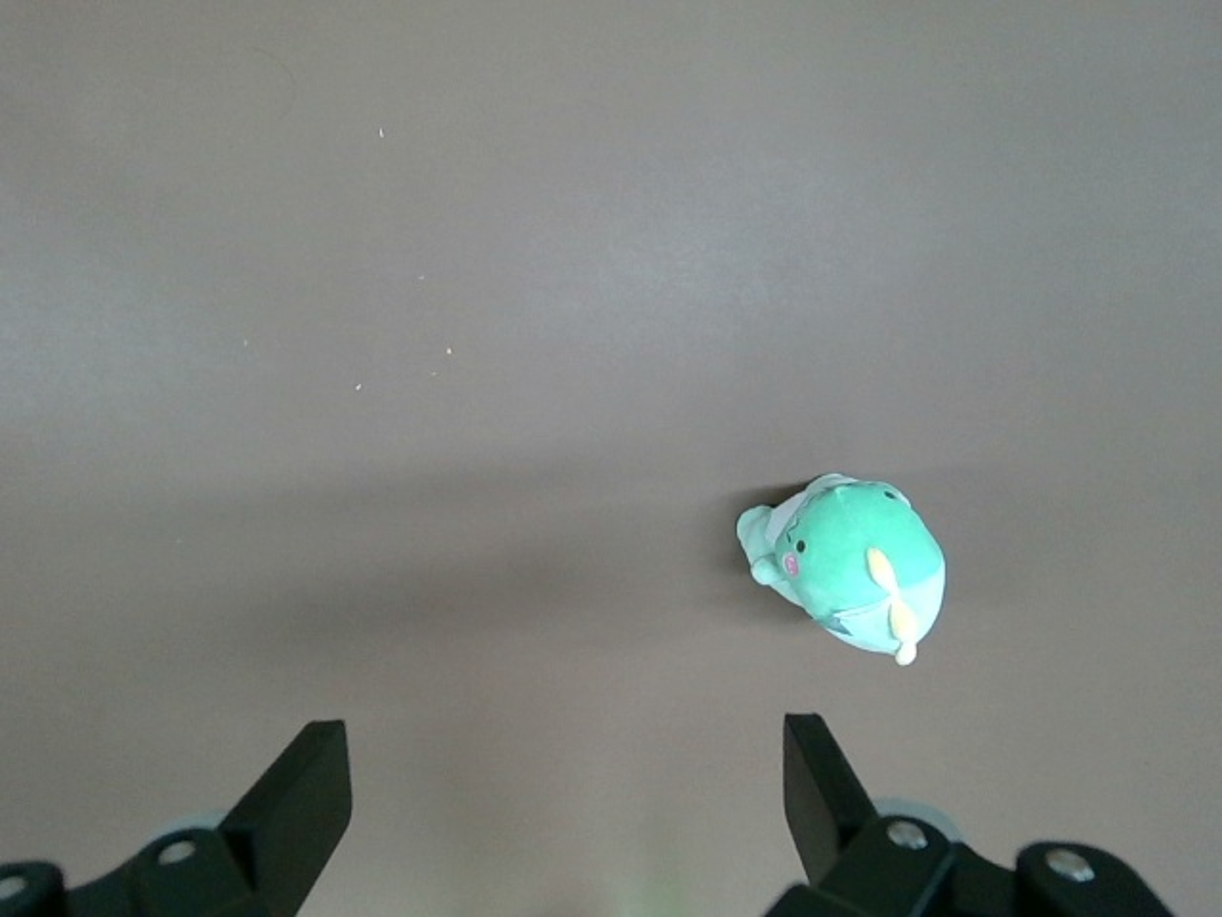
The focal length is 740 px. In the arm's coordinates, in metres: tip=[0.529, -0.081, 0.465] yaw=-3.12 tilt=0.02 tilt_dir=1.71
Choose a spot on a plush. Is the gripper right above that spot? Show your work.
Plush: at (848, 562)
Where the gripper would land: (596, 460)
Error right in the picture ≈ 0.157 m
Error up in the picture ≈ -0.042 m
Picture right, in the arm's axes = (cos(yaw), sin(yaw)) = (cos(-3.12), sin(-3.12)) = (-1.000, -0.022)
Picture up, in the arm's axes = (-sin(yaw), cos(yaw)) = (0.022, -1.000)
Move = error right × picture right + error up × picture up = 0.157 × (-1.000, -0.022) + (-0.042) × (0.022, -1.000) = (-0.158, 0.039) m
Target = tip + move = (0.529, -0.081) + (-0.158, 0.039) = (0.371, -0.042) m
Length of the move = √((-0.158)² + 0.039²) = 0.163 m
Lined up (within 0.02 m)? 0.163 ≥ 0.02, so no
